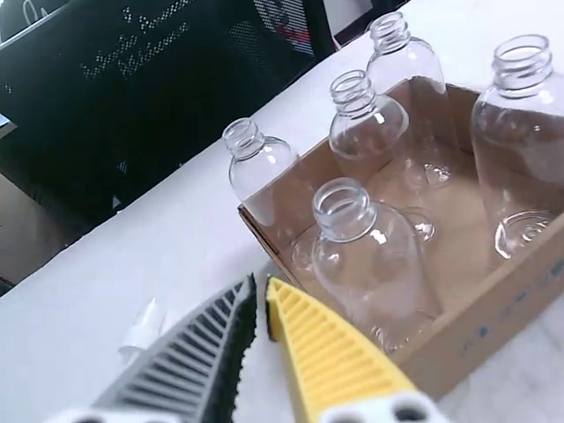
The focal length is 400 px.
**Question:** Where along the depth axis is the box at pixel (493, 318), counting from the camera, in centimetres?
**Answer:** Roughly 17.8 centimetres

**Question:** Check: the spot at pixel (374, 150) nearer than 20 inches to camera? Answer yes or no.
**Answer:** Yes

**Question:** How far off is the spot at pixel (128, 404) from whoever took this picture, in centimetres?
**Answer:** Roughly 8.0 centimetres

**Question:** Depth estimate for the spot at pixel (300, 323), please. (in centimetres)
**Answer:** Roughly 11.2 centimetres

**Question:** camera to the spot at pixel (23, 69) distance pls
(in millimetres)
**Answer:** Roughly 460 millimetres

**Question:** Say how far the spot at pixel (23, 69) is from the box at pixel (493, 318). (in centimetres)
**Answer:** Roughly 52.9 centimetres

